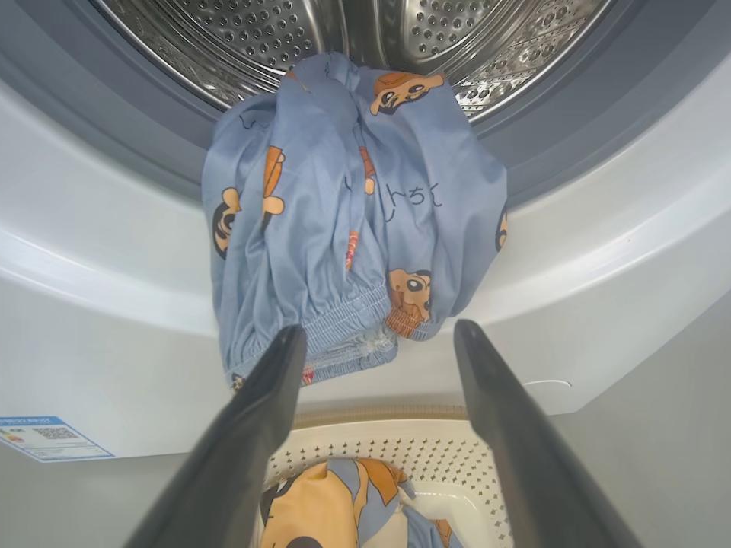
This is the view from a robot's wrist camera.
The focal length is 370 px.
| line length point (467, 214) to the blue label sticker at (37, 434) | 14.1 inches |
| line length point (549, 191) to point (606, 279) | 3.0 inches |
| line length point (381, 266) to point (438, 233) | 1.2 inches |
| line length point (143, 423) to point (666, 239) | 15.2 inches |
